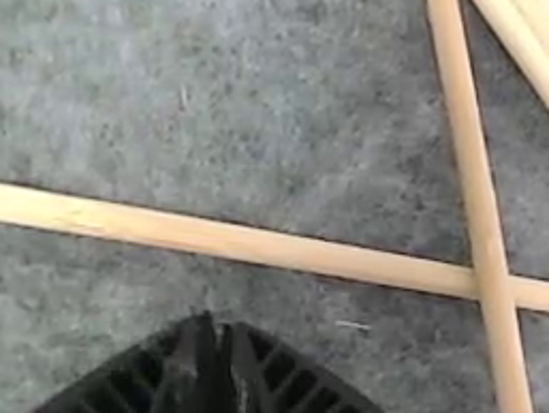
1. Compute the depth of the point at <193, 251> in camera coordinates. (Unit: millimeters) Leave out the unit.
157
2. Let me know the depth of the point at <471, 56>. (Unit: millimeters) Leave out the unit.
184
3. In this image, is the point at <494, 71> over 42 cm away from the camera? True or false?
False.
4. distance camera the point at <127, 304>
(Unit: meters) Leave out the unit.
0.152
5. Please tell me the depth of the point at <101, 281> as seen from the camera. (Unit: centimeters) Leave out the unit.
15.2
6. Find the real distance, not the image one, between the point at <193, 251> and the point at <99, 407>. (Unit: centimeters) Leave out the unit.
4.7
